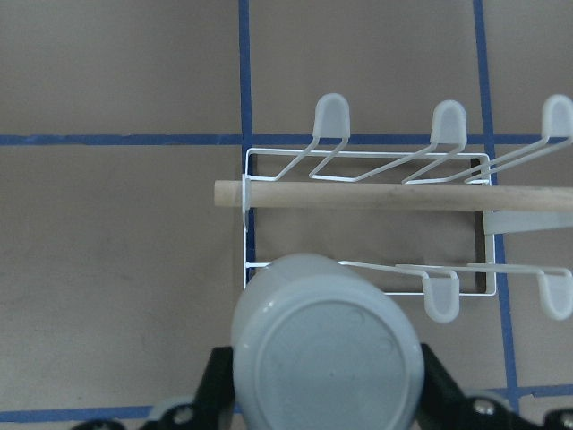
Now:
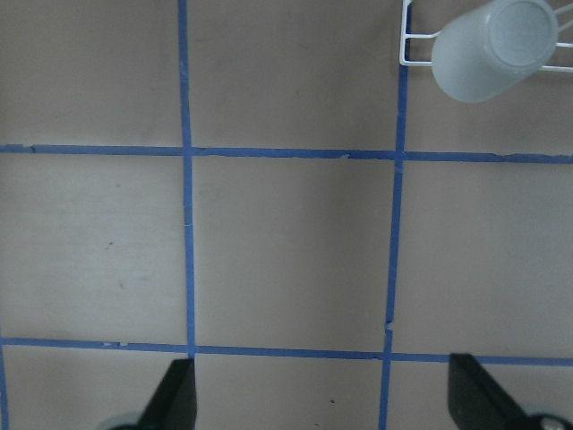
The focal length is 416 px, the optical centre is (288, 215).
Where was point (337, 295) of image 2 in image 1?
out of view
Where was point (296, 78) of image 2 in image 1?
[116, 315]
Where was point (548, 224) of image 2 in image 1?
out of view
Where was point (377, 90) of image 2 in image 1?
[217, 326]
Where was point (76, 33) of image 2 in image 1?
out of view
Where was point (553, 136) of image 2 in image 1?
hidden
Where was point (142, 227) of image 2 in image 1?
out of view
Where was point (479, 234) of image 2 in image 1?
out of view
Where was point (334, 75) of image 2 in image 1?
[163, 310]
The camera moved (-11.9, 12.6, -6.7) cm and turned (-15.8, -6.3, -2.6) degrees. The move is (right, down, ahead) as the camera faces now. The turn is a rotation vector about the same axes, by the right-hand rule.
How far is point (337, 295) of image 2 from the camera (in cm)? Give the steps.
Same point in image 1: out of view, so can't triangulate
Estimated depth ≈ 49.1 cm
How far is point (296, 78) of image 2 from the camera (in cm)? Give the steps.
Same point in image 1: (116, 315)
Lens distortion: small
Corrected for the turn = (116, 315) rotated by (15.8, 6.3, 2.6) degrees = (170, 190)
Parallax in x = 170 - 296 = -126 px
Pixels from centre = 170 - 288 = -118 px
Depth = (focal length · move right - pixels from centre · move ahead) / parallax = (416 · (-11.9) - (-118) · (-6.7)) / (-126) = (-4950.4 - 790.6) / (-126) = -5741 / (-126) = 45.6 cm
